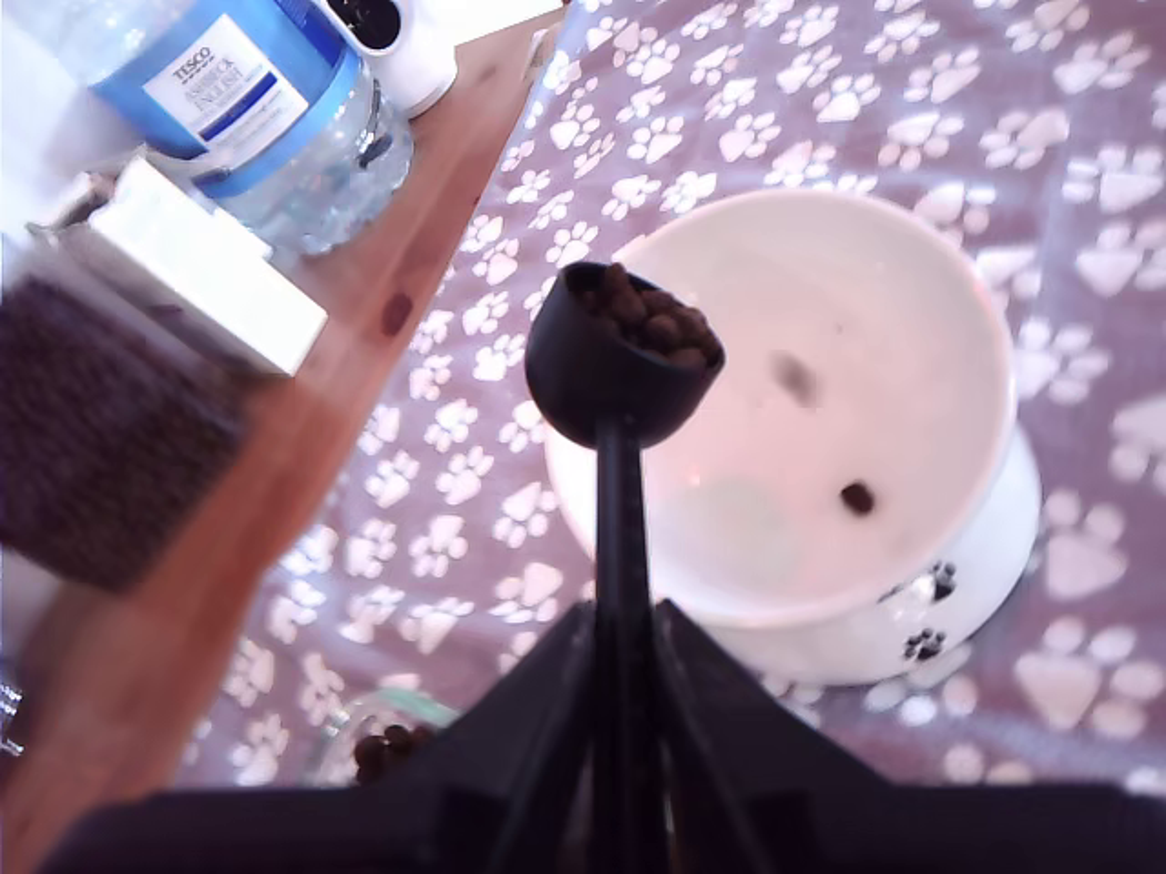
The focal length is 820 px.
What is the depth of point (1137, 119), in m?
0.297
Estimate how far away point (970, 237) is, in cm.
30.9
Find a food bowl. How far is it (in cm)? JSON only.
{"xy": [859, 599], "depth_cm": 20.3}
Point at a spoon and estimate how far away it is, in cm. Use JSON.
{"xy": [620, 390], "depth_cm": 18.3}
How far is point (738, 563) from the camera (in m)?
0.229
